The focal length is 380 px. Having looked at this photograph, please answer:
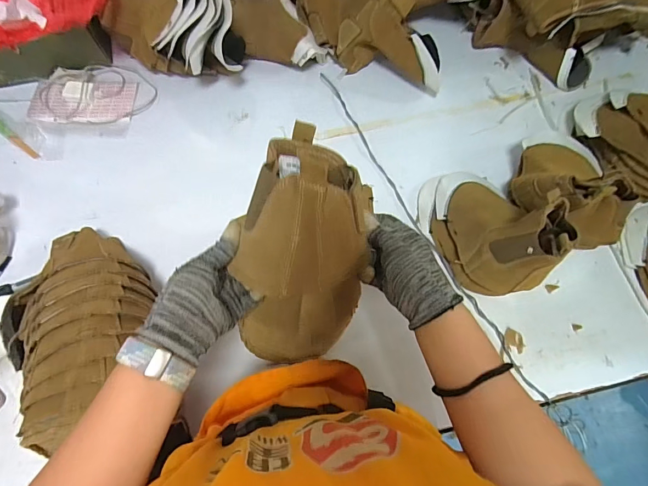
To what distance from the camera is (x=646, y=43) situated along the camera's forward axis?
0.957 metres

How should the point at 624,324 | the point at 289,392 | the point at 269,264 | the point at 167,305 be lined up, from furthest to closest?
the point at 624,324
the point at 289,392
the point at 269,264
the point at 167,305

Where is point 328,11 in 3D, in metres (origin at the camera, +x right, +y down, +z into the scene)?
(0.007, -0.503, 0.833)

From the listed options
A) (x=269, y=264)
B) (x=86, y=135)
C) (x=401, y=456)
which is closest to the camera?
(x=401, y=456)

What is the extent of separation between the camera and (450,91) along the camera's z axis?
0.879m

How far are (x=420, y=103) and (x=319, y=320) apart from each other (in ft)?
2.092

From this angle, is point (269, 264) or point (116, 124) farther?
point (116, 124)

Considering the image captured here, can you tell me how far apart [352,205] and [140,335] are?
0.219 metres

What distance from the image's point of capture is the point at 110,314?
50.4 centimetres

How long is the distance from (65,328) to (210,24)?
0.577 meters

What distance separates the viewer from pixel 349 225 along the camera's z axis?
1.184ft

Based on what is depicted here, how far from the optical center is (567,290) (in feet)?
2.287

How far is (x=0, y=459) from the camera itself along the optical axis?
56.0 centimetres

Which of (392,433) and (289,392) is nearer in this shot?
(392,433)

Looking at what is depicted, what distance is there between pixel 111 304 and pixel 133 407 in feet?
0.838

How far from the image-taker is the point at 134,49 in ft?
2.671

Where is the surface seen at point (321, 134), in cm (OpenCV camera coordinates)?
(-0.7, -23.8, 83.9)

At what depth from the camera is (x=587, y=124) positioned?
0.777 m

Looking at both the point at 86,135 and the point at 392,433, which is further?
the point at 86,135

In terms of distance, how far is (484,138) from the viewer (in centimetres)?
83.5

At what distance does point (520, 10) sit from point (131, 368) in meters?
0.942

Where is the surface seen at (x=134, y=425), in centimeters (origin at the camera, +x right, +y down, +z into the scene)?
(-15.4, 14.8, 30.2)

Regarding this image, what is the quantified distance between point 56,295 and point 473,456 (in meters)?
0.544
